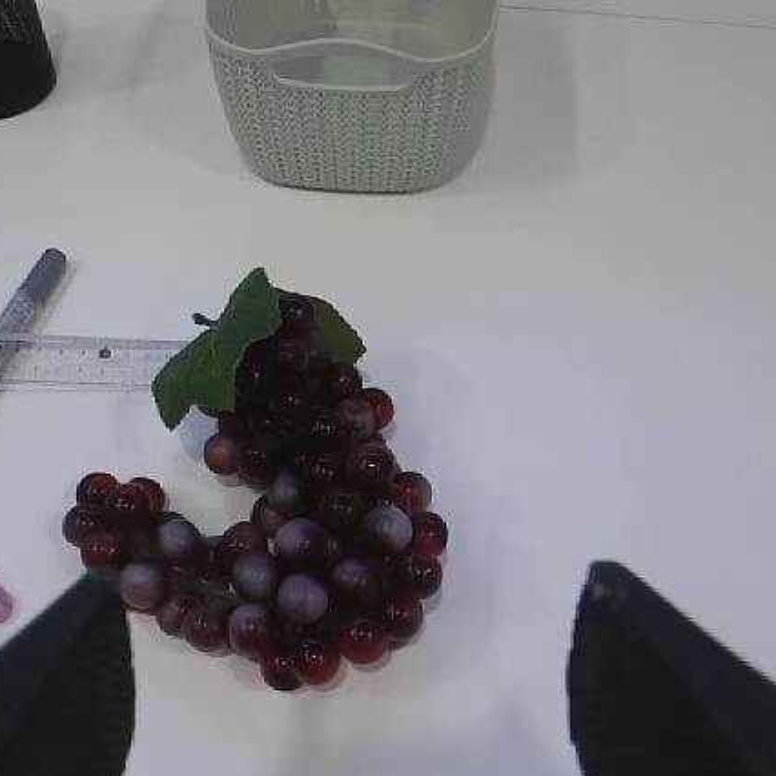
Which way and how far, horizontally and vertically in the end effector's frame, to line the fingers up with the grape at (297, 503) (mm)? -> 16 mm left, 106 mm down
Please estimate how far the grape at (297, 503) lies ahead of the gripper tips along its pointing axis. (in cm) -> ~20.1 cm
